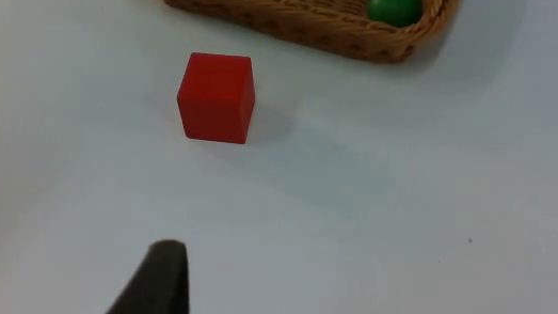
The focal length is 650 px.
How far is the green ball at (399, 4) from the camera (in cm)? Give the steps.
True span ≈ 4.0 cm
Edge pixels: (368, 4), (421, 4)
Span in the image = 421 − 368 = 53 px
Distance = focal length × true span ÷ span in the image = 650 × 4.0 ÷ 53 = 49.1 cm
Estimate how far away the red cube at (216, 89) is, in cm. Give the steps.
True span ≈ 6.6 cm
Edge pixels: (211, 140), (220, 54)
Span in the image = √((220 − 211)² + (140 − 54)²) = 86 px
Distance = focal length × true span ÷ span in the image = 650 × 6.6 ÷ 86 = 49.9 cm
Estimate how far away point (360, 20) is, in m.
0.483
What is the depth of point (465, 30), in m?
0.553
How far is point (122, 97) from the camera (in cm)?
54.7
